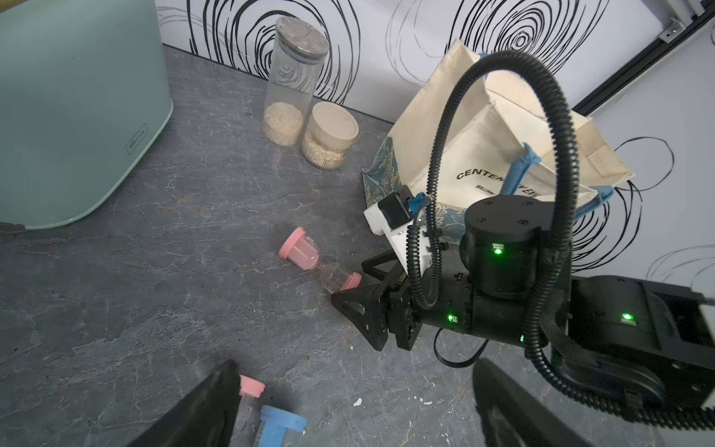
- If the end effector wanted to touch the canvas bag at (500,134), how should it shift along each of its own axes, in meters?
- right: 0.156 meters, up: 0.049 meters and forward: 0.218 meters
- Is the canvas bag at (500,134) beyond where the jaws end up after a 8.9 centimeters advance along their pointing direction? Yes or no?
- yes
